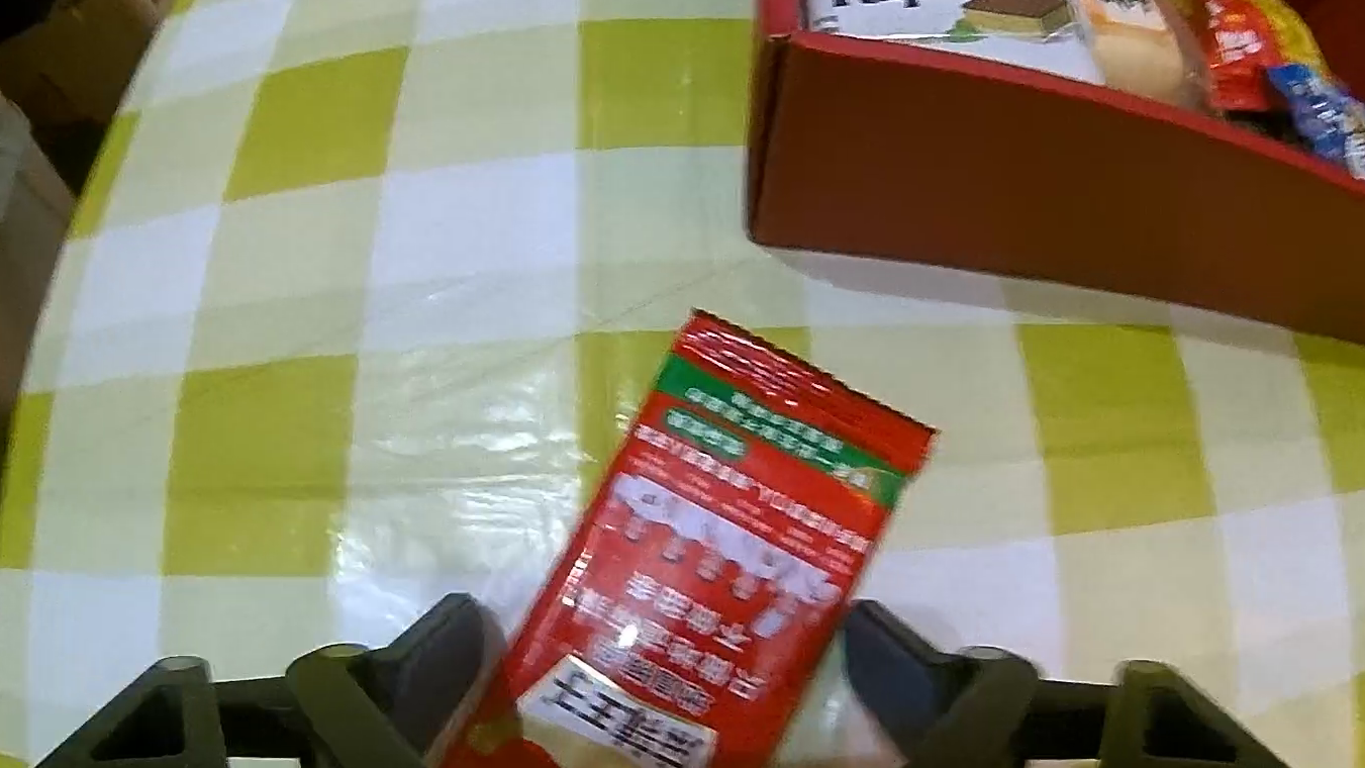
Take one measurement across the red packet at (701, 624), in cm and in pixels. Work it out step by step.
Real size ≈ 5.6 cm
Opposite edges: (566, 549), (806, 682)
Apparent size = √((806 - 566)² + (682 - 549)²) = 274 px
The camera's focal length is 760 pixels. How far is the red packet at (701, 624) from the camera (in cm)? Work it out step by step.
Depth = focal length · real size / apparent size = 760 · 5.6 / 274 = 15.5 cm
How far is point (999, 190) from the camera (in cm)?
14.8
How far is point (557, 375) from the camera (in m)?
0.172
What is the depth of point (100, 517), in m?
0.162
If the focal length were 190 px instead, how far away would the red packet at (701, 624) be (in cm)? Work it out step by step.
Depth = focal length · real size / apparent size = 190 · 5.6 / 274 = 3.9 cm
